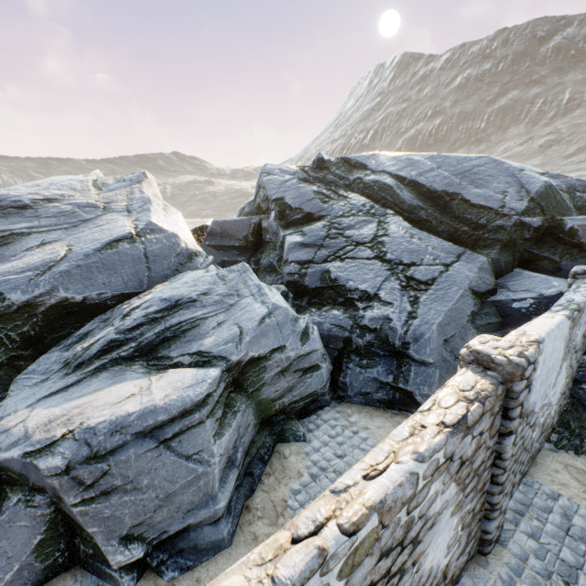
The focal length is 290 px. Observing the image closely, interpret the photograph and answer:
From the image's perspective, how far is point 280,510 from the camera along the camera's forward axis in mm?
5223

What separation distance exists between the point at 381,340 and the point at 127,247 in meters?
8.13

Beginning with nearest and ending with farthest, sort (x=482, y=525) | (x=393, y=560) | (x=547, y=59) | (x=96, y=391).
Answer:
(x=393, y=560) → (x=482, y=525) → (x=96, y=391) → (x=547, y=59)

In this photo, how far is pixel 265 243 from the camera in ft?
43.4

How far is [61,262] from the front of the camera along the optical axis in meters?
8.20

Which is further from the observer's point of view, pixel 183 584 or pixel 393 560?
pixel 183 584

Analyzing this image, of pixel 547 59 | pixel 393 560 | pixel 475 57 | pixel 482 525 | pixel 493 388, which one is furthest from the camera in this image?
pixel 475 57

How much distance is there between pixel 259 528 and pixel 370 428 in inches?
127

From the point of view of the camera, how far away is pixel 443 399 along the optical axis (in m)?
3.31

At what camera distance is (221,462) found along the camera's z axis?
4926 millimetres

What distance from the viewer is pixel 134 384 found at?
557cm

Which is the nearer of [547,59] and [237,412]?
[237,412]

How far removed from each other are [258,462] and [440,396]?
4284mm

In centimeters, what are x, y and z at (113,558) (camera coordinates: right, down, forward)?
(-256, 379, 417)

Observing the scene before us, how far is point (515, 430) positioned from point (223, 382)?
4.49m

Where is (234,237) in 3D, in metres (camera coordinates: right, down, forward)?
(-2.75, -2.62, 13.85)

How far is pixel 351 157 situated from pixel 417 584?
14.1 metres

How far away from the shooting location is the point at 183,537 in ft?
15.0

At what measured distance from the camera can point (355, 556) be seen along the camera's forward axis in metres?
2.15

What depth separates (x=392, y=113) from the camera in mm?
79500

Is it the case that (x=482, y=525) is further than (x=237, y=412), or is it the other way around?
(x=237, y=412)

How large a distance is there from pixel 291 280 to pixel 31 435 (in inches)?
277

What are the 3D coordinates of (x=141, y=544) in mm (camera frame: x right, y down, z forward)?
(-2242, 3719, 4336)
